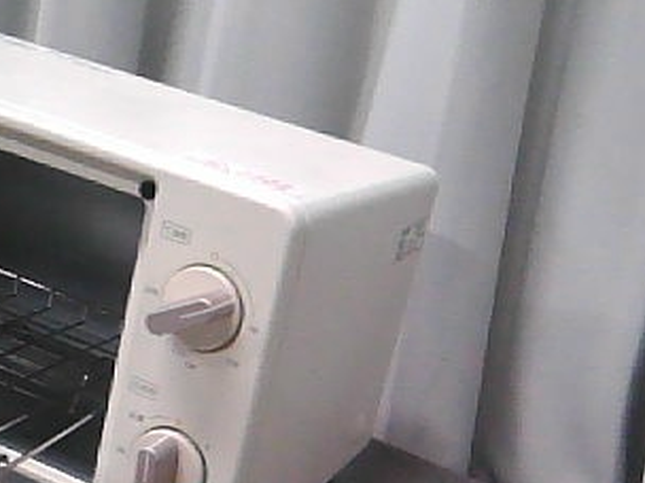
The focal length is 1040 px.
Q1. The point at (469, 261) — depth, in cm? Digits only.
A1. 67.8

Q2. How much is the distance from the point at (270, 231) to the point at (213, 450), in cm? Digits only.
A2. 9.6

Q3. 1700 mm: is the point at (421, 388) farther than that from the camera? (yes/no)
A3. No

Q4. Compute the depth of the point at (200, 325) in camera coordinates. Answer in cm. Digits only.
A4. 40.8

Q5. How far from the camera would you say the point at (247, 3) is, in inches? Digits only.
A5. 28.2

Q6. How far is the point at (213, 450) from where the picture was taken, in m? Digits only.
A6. 0.426

